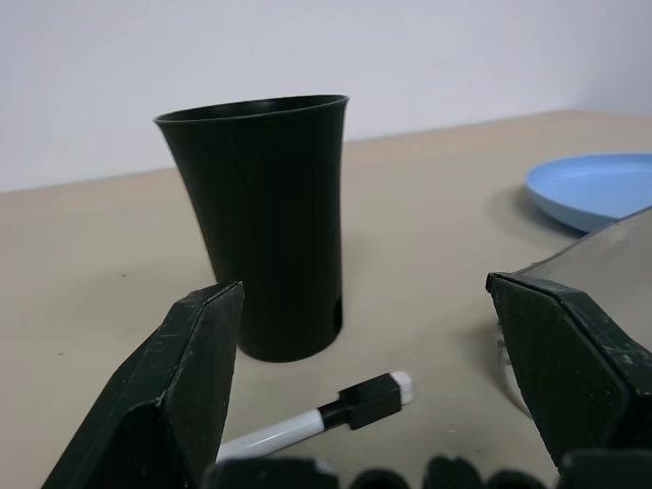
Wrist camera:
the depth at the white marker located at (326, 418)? approximately 6.3 inches
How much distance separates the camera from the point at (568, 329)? approximately 2.8 inches
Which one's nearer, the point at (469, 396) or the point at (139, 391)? the point at (139, 391)
